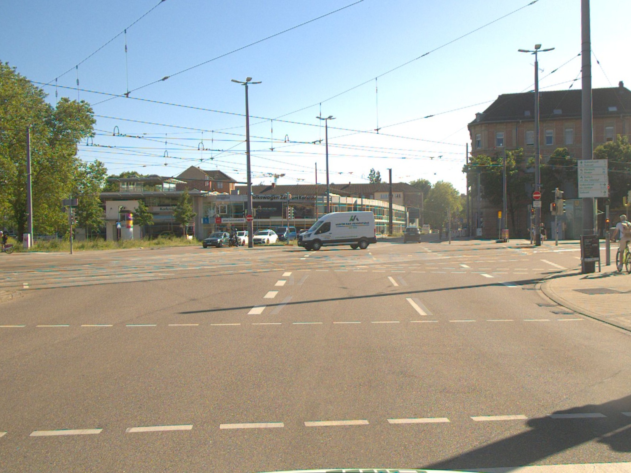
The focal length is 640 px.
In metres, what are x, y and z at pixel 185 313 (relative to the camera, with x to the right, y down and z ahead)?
(-2.49, 1.41, 12.41)

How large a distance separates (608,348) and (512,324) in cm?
229

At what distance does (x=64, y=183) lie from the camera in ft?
243

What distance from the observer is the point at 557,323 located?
10798mm

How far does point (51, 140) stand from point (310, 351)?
80426 millimetres

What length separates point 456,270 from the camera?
2322 centimetres

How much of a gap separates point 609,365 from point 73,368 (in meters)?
6.21

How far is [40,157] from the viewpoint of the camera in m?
67.4

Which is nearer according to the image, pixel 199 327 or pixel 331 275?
pixel 199 327

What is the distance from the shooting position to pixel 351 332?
32.3 feet

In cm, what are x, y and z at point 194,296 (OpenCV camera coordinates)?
(-289, 137, 1539)

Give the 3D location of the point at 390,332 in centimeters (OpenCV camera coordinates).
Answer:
(116, 142, 981)

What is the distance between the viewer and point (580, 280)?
18.4 metres

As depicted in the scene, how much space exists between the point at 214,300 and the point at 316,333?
17.3 ft

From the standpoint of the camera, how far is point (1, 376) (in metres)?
6.95

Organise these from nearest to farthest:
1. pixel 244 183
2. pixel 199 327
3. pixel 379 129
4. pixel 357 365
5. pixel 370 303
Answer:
pixel 357 365
pixel 199 327
pixel 370 303
pixel 379 129
pixel 244 183

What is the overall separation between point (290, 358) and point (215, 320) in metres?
3.80

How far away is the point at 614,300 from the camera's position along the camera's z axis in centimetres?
1375

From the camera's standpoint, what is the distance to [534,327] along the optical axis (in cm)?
1043

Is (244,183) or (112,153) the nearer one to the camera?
(112,153)

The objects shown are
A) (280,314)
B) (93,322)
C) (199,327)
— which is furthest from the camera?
(280,314)

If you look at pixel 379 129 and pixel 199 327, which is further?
pixel 379 129

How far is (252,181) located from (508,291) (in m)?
40.8
